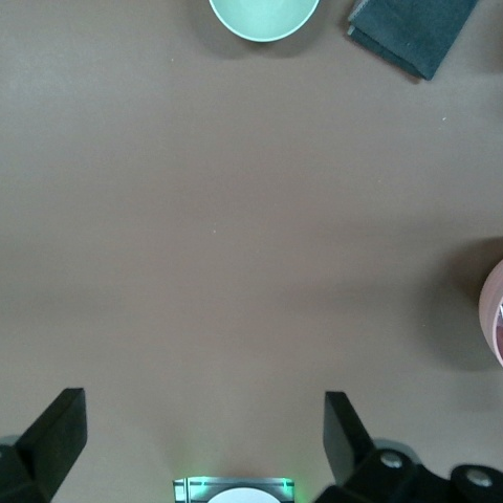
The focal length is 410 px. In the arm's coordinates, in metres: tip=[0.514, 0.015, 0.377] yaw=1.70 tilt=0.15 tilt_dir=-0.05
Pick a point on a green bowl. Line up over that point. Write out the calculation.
Green bowl: at (255, 20)
Where the gripper would land: (231, 222)
Offset right in the image ≈ 0.031 m
Offset up in the image ≈ 0.233 m
Image right, in the arm's axes = (cos(yaw), sin(yaw)) = (cos(1.70), sin(1.70)) = (-0.129, 0.992)
Image up, in the arm's axes = (-sin(yaw), cos(yaw)) = (-0.992, -0.129)
Move = offset right × image right + offset up × image up = 0.031 × (-0.129, 0.992) + 0.233 × (-0.992, -0.129) = (-0.235, 0.001) m
Goal = tip + move = (0.514, 0.015) + (-0.235, 0.001) = (0.279, 0.016) m
Distance to move = √((-0.235)² + 0.001²) = 0.235 m
Already lined up (within 0.02 m)? 0.235 ≥ 0.02, so no
